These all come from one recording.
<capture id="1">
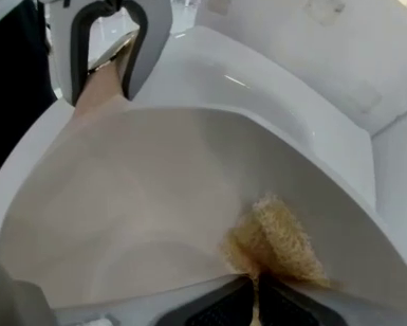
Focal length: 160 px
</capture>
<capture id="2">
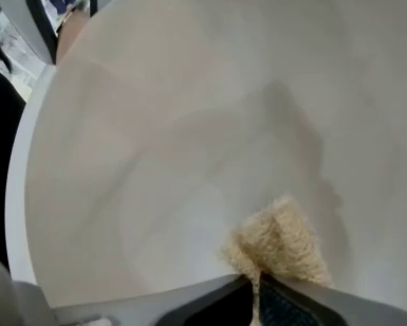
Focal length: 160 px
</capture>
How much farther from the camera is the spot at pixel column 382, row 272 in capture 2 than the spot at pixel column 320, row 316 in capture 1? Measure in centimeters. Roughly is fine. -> 3 centimeters
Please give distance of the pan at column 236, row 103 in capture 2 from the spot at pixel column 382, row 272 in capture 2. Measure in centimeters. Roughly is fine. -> 22 centimeters
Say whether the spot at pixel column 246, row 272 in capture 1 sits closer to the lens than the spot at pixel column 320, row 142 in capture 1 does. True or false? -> true
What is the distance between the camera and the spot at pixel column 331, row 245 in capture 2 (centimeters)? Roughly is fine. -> 9 centimeters
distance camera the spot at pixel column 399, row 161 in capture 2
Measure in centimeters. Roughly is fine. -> 8 centimeters
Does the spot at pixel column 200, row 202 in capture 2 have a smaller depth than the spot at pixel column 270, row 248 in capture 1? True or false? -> false
